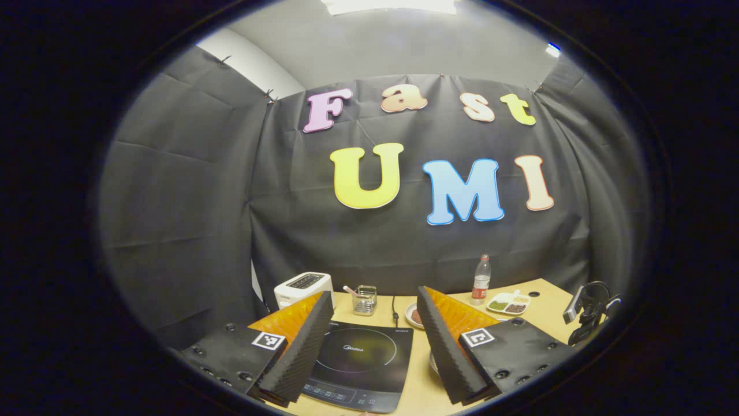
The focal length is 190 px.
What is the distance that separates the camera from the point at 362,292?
0.675 metres

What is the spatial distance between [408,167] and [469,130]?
0.421 m

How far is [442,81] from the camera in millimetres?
844

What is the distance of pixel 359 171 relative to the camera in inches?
34.36

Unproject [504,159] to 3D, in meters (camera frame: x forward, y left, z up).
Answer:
(0.723, -0.686, 0.297)

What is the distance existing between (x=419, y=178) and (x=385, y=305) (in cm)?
65.4

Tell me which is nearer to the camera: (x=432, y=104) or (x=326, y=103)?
(x=432, y=104)

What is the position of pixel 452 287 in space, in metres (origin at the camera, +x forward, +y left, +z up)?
(0.730, -0.384, -0.403)

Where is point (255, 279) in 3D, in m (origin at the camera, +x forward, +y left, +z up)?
(0.895, 0.695, -0.475)

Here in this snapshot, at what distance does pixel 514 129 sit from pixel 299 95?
1.446 meters

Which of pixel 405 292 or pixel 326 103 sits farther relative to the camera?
pixel 326 103

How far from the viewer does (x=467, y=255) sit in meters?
0.726

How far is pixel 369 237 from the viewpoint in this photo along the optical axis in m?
0.828

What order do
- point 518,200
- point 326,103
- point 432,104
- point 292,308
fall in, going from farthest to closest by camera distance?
point 326,103
point 432,104
point 518,200
point 292,308

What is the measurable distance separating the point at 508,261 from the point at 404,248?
524 mm

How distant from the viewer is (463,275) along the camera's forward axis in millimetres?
722

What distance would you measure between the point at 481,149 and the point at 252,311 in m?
1.556

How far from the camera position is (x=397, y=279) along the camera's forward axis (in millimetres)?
790

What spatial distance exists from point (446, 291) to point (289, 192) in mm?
968

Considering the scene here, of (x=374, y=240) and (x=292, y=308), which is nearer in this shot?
(x=292, y=308)

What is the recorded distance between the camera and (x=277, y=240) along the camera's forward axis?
2.966 ft

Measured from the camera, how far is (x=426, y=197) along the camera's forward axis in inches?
31.27

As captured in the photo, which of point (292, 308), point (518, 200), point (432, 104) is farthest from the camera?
point (432, 104)
